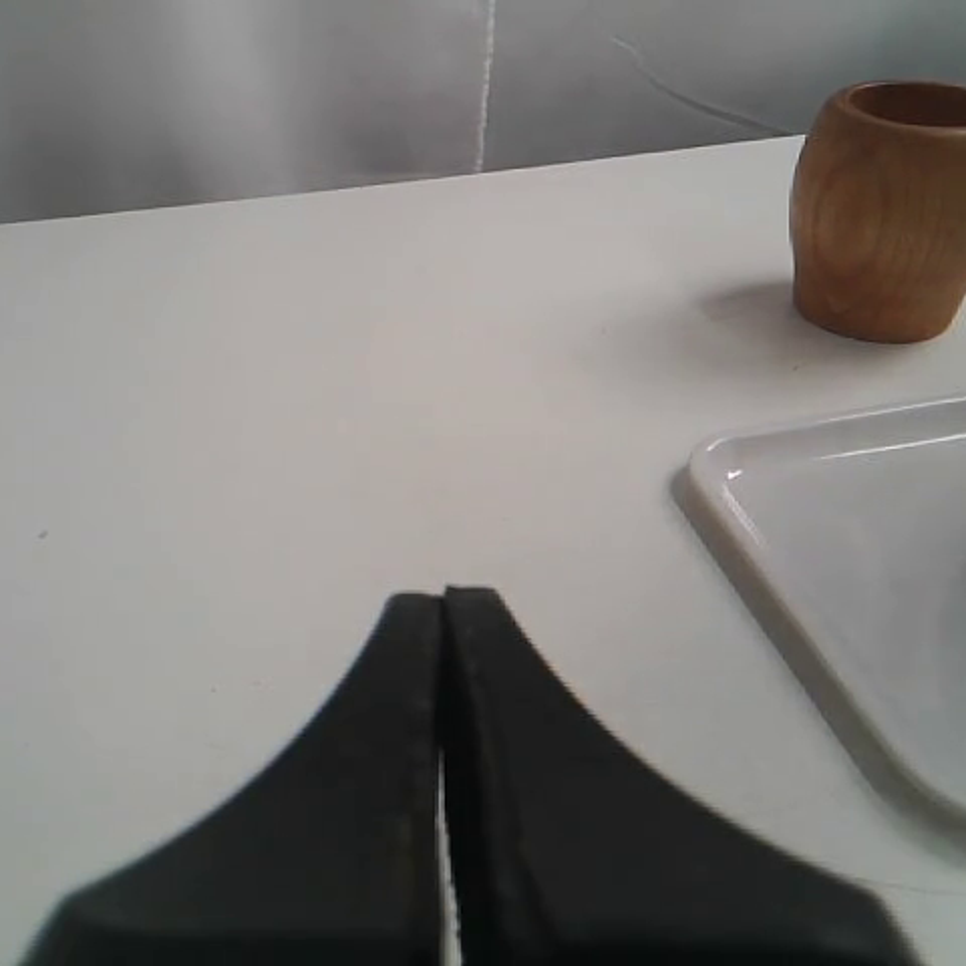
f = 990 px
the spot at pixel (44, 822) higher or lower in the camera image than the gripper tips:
Lower.
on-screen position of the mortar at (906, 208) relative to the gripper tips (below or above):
Above.
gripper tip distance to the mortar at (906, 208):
368 millimetres.
